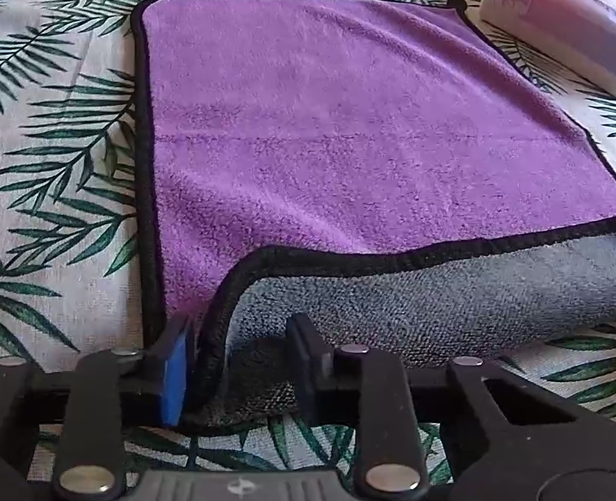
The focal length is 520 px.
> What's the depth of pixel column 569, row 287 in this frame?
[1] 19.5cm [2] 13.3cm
[1]
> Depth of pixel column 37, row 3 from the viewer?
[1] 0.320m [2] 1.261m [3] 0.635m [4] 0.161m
[1]
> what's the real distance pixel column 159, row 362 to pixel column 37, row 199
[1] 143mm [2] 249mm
[1]
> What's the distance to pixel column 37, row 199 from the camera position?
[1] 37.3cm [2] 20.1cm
[2]
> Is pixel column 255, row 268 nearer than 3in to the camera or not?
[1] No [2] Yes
[1]
